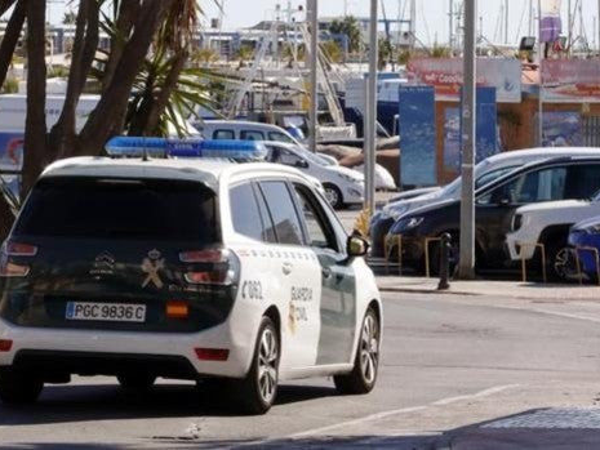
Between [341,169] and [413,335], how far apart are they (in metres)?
29.8

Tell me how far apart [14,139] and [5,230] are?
22.4m

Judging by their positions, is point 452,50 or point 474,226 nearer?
point 474,226

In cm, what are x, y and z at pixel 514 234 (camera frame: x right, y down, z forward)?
(340, 14, 3130)

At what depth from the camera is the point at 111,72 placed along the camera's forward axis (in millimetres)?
19728

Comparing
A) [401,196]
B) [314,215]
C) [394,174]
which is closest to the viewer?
[314,215]

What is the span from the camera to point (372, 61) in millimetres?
39681

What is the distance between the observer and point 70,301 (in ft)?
43.0

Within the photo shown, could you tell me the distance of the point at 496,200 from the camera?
106 feet

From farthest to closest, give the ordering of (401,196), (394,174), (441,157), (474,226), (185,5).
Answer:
(394,174)
(441,157)
(401,196)
(474,226)
(185,5)

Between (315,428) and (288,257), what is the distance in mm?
1552

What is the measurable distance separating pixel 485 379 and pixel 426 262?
590 inches

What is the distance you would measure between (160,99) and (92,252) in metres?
7.69

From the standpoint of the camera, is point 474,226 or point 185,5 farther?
point 474,226

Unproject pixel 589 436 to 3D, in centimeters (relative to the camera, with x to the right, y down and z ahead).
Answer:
(173, 126, 1177)

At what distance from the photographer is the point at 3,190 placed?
2077cm

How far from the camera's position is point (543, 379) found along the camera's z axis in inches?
697

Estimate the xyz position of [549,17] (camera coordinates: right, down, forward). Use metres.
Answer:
(7.53, -6.28, 59.56)

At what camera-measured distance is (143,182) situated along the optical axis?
13.3m

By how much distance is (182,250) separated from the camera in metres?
13.0

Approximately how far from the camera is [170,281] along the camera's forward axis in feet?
42.6

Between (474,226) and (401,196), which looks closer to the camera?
(474,226)

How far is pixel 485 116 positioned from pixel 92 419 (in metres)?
36.7
